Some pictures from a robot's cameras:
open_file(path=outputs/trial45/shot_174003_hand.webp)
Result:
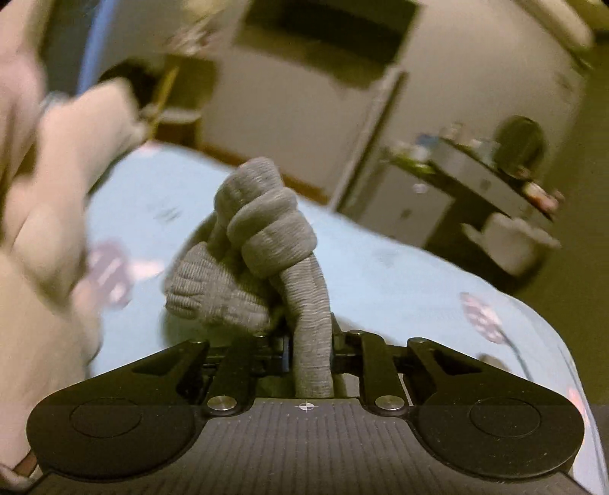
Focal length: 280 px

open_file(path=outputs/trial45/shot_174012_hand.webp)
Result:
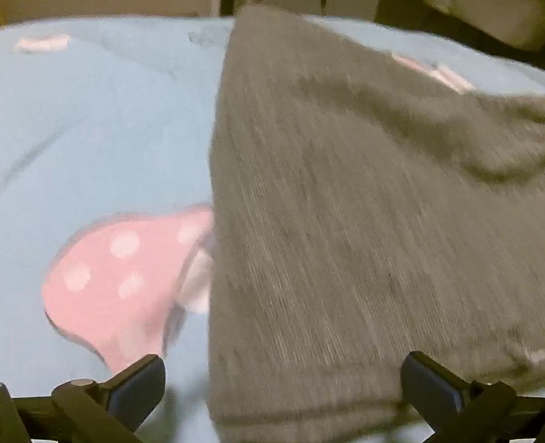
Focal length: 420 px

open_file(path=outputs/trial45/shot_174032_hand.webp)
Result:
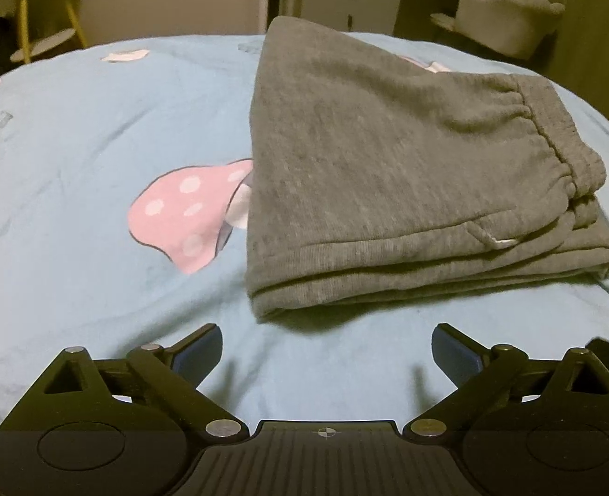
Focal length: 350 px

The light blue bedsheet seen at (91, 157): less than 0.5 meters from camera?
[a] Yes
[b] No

a

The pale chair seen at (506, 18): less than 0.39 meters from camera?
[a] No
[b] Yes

a

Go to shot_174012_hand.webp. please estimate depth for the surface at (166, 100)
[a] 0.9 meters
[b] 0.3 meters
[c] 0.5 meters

b

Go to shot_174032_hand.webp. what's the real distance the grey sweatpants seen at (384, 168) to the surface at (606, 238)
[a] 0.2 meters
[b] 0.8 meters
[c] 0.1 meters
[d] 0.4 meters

a

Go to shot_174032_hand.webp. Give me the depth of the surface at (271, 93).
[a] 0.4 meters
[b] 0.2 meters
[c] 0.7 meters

b

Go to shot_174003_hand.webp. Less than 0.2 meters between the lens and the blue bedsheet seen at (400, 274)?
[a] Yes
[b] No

b

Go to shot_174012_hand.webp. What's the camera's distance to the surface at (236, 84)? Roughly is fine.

0.2 meters

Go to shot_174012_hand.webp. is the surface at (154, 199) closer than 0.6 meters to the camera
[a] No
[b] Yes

b

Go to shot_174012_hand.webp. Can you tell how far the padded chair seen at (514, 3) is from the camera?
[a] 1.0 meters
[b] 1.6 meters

a

